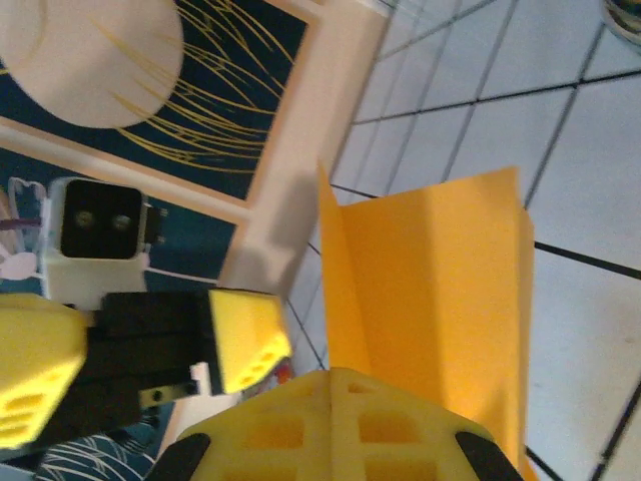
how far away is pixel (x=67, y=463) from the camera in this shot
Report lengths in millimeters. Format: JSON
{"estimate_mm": 660}
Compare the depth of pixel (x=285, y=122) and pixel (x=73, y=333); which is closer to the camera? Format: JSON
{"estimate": "pixel (x=73, y=333)"}
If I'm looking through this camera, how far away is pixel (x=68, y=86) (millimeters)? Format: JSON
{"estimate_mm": 574}
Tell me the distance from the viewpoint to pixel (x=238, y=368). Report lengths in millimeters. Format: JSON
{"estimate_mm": 213}
